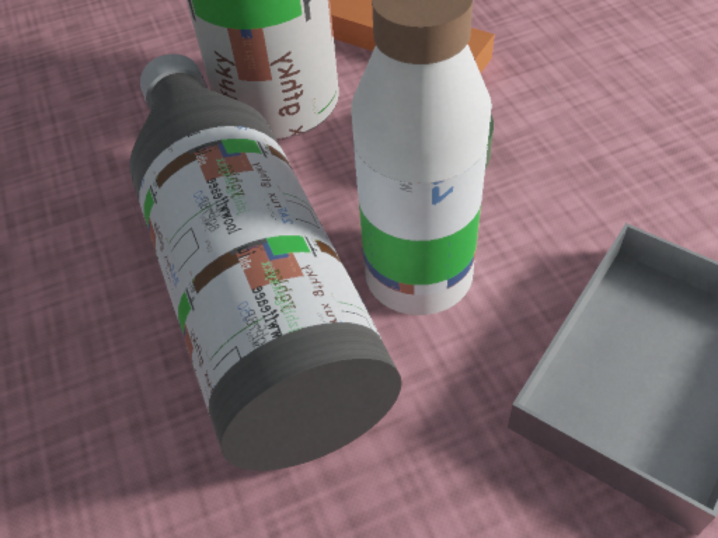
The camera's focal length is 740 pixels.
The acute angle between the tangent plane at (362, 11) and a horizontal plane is 0 deg.
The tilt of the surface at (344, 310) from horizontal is 41 deg.
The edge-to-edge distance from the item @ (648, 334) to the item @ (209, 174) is 1.6 inches.
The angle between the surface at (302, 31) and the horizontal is 90 deg.
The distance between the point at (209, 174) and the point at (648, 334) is 7.3 inches.
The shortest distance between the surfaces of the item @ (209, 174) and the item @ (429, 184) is 0.5 inches.
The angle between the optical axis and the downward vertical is 37 deg.
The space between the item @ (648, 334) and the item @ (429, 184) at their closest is 1.7 inches.
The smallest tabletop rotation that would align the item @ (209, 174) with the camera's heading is 19 deg.
